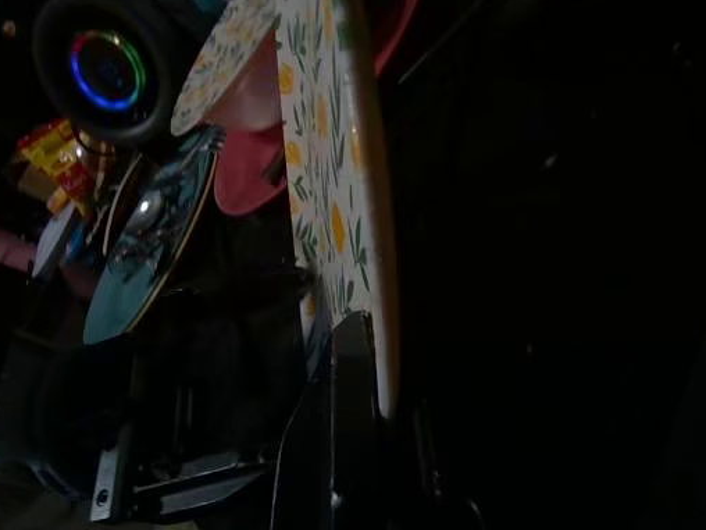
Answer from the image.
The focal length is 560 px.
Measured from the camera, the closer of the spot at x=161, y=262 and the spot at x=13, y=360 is the spot at x=13, y=360.
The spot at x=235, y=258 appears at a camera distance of 41 cm.
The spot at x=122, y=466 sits 21 cm from the camera.
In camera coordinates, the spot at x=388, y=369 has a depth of 8 cm.
